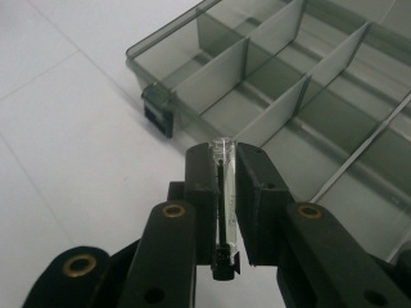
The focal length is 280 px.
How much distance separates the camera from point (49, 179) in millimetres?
187

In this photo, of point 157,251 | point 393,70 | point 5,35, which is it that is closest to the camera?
point 157,251

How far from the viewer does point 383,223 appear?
0.531ft

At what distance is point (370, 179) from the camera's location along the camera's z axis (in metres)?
0.173

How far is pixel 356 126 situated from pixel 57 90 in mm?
220

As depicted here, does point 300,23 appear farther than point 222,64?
Yes

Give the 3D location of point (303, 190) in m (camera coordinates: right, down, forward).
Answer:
(0.060, 0.023, 0.173)

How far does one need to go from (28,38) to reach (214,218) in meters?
0.277

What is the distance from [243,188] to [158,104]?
10.5 cm

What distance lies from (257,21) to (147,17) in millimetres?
103

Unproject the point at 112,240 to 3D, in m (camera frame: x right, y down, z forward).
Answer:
(-0.056, 0.052, 0.166)

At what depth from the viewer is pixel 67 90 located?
22.4 cm

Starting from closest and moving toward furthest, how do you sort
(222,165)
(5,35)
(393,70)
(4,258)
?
1. (222,165)
2. (4,258)
3. (393,70)
4. (5,35)

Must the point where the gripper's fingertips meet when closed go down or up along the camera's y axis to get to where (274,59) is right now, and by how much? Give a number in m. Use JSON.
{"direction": "up", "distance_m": 0.065}

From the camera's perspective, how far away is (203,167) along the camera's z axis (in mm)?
88

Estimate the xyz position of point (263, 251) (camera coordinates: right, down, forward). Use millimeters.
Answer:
(16, 26, 77)

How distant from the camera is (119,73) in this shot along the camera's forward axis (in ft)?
0.752

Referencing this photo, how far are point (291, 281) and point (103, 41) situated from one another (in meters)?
0.252

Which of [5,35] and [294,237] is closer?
[294,237]

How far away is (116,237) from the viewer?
167 millimetres

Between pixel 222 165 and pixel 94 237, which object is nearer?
pixel 222 165

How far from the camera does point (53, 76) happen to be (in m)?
0.232

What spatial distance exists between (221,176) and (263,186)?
20 mm

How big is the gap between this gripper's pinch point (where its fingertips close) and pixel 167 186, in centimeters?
7.6

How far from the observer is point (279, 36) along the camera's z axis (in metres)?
0.212

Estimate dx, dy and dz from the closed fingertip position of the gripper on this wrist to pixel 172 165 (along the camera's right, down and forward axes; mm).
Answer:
(-28, 2, 75)

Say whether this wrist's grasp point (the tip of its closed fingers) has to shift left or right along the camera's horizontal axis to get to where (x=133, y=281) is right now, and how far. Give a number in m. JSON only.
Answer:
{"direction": "left", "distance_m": 0.018}
